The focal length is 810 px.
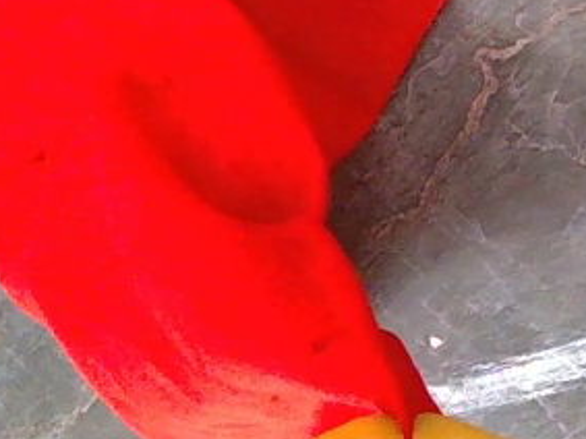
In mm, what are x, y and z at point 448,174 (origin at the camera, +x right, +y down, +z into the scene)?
(41, -12, 212)

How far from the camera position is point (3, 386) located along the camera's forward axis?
1.083 ft

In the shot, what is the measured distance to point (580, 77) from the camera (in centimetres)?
18.6

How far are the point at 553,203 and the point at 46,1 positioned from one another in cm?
16.0

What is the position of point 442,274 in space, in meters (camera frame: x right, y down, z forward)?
(0.041, 0.015, 0.221)

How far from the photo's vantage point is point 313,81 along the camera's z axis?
0.685 ft

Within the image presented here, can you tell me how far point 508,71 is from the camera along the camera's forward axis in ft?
0.640

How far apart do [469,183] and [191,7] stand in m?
0.084

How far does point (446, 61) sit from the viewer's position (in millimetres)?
203

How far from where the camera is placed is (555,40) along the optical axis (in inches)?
7.35

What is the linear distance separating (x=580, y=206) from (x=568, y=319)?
0.031m

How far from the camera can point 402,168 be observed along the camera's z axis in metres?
0.218

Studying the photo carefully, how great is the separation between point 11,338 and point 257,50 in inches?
7.00

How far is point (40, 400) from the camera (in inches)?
12.65

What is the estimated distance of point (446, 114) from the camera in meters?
0.207

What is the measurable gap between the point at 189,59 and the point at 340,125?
0.044m

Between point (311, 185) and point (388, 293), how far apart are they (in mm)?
65

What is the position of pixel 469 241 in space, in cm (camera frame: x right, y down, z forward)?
(4.7, 0.6, 21.4)
